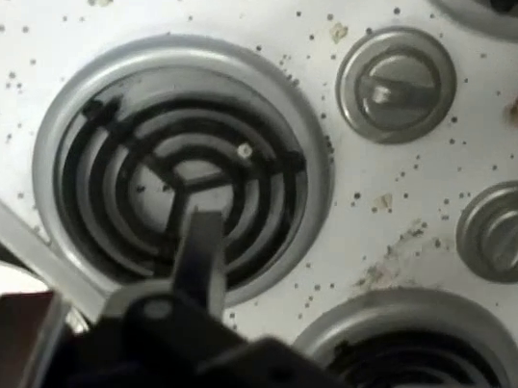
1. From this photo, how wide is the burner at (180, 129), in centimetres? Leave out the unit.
13.2
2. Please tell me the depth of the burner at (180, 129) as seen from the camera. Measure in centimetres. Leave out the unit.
30.7
